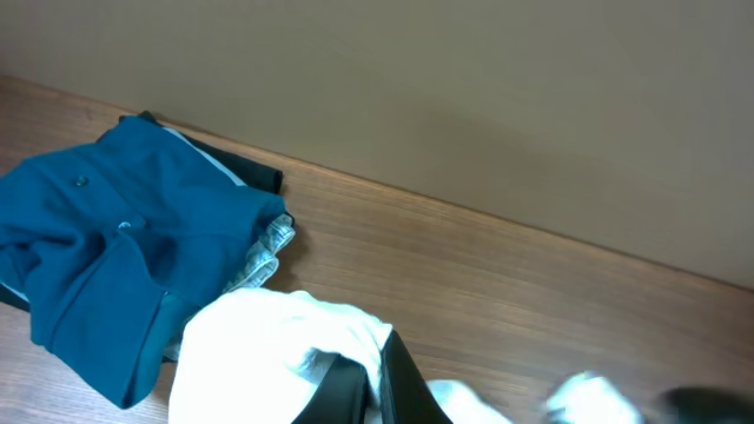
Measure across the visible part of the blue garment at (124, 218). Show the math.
Physical span ≈ 24.5 cm
Edge pixels: (33, 341), (183, 141)
Span in the image = √((183 - 33)² + (341 - 141)²) = 250 px
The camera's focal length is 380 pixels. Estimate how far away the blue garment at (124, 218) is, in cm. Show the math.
Distance = focal length · physical span / span in the image = 380 · 24.5 / 250 = 37.2 cm
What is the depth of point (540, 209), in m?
0.574
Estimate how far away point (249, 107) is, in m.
0.498
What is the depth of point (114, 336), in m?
0.321
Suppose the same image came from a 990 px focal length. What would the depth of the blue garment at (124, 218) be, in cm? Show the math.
Distance = focal length · physical span / span in the image = 990 · 24.5 / 250 = 97.0 cm
